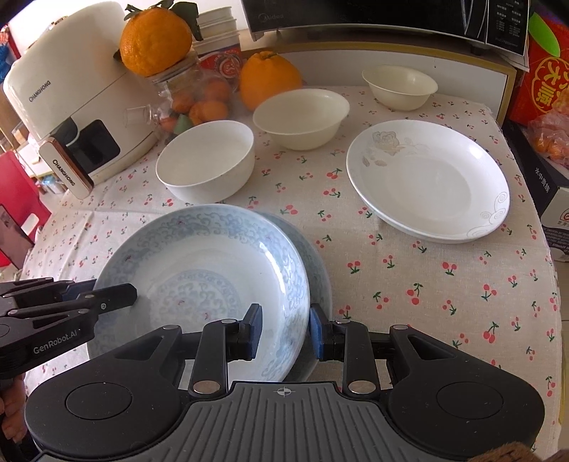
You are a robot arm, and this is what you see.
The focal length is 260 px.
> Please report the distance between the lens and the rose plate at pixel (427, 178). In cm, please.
24.9
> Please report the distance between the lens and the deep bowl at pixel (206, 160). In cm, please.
30.3
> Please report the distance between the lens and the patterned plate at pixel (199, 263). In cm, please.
19.6
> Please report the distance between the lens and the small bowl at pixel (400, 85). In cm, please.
33.3
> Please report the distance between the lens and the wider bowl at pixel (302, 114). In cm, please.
32.4
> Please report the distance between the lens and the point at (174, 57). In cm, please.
24.8
